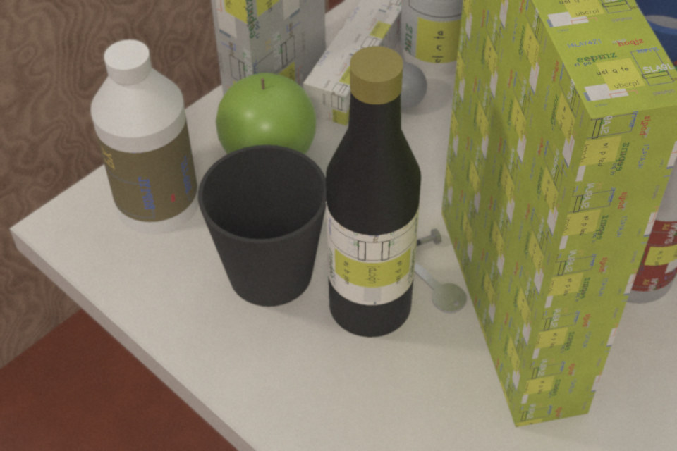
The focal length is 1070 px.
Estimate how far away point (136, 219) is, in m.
0.809
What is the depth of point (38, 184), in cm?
136.6
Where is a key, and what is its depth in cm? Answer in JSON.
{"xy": [443, 292], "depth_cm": 78.0}
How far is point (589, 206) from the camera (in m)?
0.541
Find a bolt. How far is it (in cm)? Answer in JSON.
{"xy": [430, 238], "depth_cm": 80.6}
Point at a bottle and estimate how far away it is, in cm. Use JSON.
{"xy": [372, 203], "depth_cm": 65.0}
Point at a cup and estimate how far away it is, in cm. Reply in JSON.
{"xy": [265, 210], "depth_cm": 79.1}
